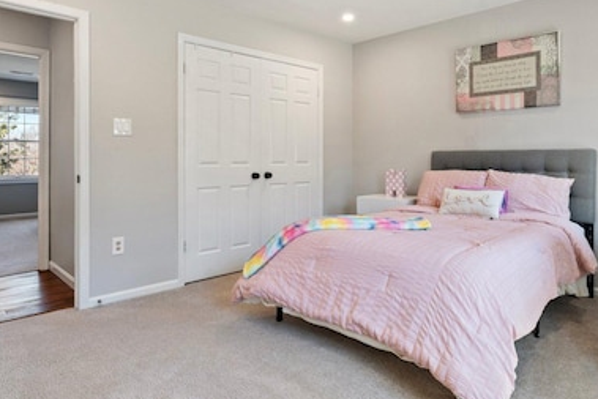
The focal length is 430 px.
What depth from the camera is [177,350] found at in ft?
8.42

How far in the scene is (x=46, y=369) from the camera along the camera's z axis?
2412 millimetres

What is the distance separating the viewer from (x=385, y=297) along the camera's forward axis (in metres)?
2.12

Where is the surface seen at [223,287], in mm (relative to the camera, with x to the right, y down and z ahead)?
(-605, 710, 3721)

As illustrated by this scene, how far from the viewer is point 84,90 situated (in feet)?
10.3

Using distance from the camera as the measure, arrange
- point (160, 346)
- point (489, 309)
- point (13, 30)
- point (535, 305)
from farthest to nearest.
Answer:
point (13, 30) → point (160, 346) → point (535, 305) → point (489, 309)

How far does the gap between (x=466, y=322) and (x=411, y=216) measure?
4.53 feet

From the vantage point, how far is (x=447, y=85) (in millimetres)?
4077

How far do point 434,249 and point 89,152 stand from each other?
251 cm

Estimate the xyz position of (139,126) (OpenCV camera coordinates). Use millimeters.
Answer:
(-1235, -590, 3442)

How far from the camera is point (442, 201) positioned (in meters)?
3.52

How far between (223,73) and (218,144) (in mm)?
650

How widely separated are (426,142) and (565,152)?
4.51 feet

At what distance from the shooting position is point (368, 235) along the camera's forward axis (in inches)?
96.9

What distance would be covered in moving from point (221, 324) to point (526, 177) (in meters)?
2.55

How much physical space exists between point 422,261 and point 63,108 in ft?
11.6

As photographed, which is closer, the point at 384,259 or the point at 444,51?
the point at 384,259

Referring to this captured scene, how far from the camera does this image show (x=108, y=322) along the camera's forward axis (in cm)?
303

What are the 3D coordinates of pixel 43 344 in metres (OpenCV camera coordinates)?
(-1.45, 0.81, 2.72)

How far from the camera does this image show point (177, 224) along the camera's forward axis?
3.72 m

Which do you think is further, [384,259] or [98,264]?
[98,264]

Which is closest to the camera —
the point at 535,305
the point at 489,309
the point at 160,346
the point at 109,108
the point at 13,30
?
the point at 489,309
